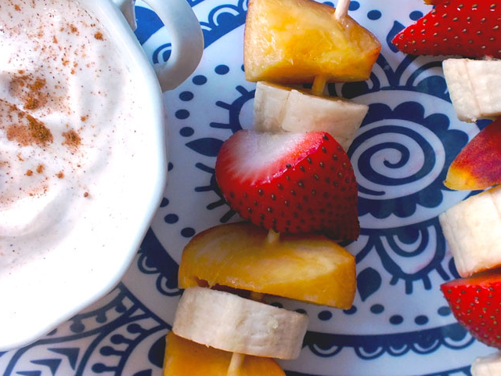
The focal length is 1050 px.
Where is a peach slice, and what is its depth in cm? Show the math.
Pixel: (270, 264)
Opposite edges: (182, 253), (355, 276)
Apparent size = √((355 - 182)² + (276 - 253)²) = 175 px
Physical size ≈ 4.1 cm
Distance = focal length · physical size / apparent size = 1050 · 4.1 / 175 = 24.6 cm
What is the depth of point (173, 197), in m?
0.260
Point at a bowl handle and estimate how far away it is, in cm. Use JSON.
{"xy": [171, 22], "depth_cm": 22.0}
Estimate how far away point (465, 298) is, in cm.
24.8
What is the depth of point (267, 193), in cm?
23.9
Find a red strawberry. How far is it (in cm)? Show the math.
Pixel: (290, 182)
Opposite edges: (218, 157), (357, 208)
Apparent size = √((357 - 218)² + (208 - 157)²) = 148 px
Physical size ≈ 3.4 cm
Distance = focal length · physical size / apparent size = 1050 · 3.4 / 148 = 24.1 cm
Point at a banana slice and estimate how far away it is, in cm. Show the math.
Pixel: (239, 323)
Opposite edges: (176, 309), (303, 338)
Apparent size = √((303 - 176)² + (338 - 309)²) = 130 px
Physical size ≈ 3.0 cm
Distance = focal length · physical size / apparent size = 1050 · 3.0 / 130 = 24.2 cm
